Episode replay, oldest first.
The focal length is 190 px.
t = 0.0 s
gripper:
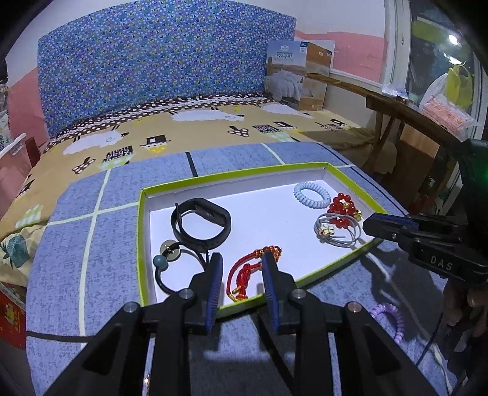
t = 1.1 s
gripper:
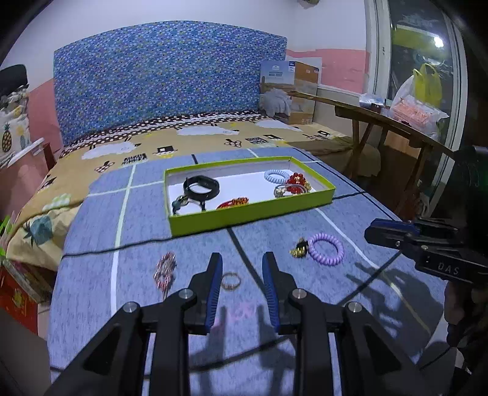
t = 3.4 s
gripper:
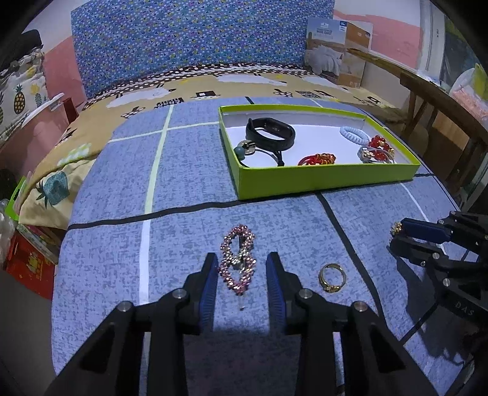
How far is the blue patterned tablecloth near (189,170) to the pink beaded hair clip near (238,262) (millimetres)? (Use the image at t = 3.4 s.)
roughly 113 millimetres
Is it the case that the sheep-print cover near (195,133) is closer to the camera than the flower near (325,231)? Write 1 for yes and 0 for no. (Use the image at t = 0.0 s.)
0
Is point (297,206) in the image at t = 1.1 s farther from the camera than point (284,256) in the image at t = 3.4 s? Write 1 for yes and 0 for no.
1
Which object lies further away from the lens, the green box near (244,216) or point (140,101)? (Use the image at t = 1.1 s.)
point (140,101)
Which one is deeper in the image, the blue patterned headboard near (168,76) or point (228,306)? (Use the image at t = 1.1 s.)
the blue patterned headboard near (168,76)
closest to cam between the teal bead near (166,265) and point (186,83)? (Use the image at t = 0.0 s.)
the teal bead near (166,265)
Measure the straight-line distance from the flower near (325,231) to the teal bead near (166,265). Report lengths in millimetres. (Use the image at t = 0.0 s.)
roughly 163 millimetres
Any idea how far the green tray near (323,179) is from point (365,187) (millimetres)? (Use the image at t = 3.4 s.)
roughly 68 millimetres
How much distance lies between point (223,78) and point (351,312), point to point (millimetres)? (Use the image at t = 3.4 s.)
roughly 1022 millimetres
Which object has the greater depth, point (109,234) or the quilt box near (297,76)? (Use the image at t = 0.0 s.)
the quilt box near (297,76)
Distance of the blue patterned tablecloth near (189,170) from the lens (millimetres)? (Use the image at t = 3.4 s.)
roughly 188 millimetres
